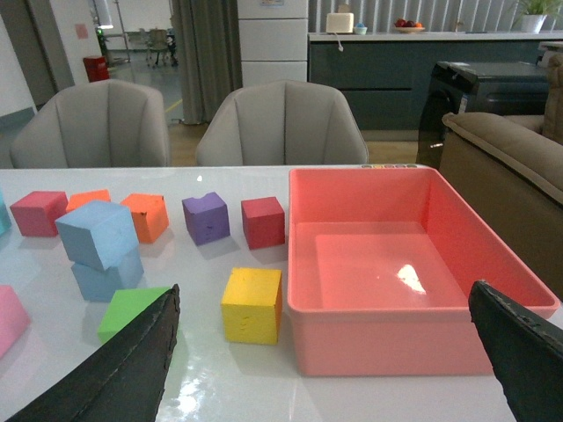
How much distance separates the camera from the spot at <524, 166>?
1.144m
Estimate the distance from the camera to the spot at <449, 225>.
0.519m
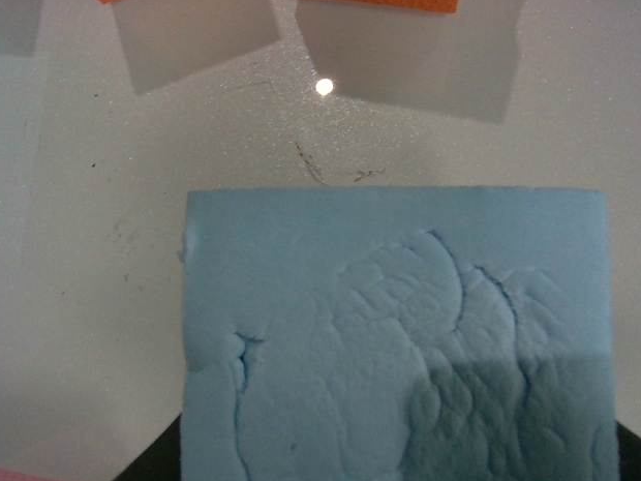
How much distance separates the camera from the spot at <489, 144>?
0.133m
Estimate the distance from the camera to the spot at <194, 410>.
0.061m
